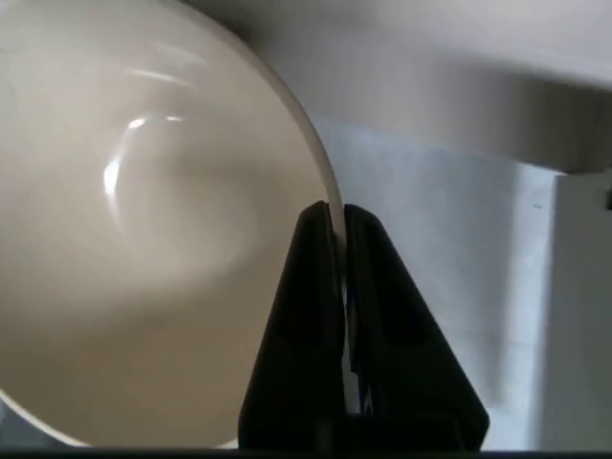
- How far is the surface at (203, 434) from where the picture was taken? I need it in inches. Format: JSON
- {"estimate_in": 5.9}
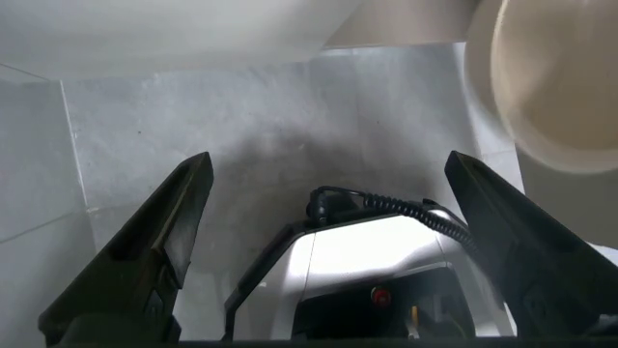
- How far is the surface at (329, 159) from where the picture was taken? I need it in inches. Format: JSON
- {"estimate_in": 27.0}
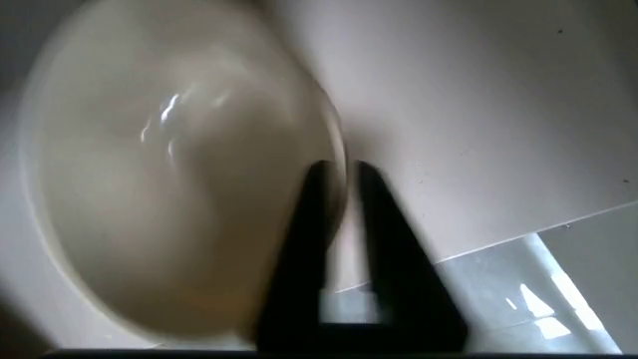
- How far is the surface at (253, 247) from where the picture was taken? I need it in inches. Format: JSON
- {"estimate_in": 7.4}
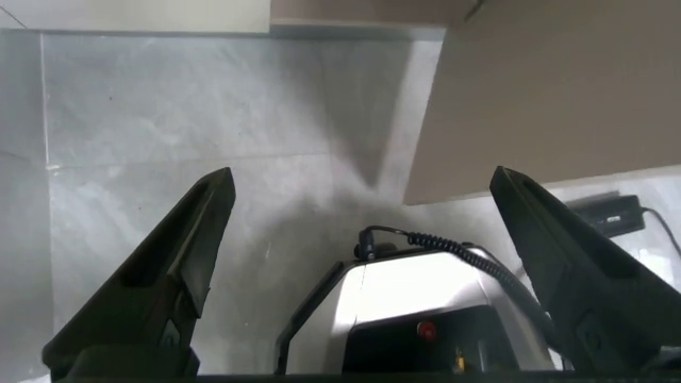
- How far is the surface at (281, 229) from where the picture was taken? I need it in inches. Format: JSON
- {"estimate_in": 29.5}
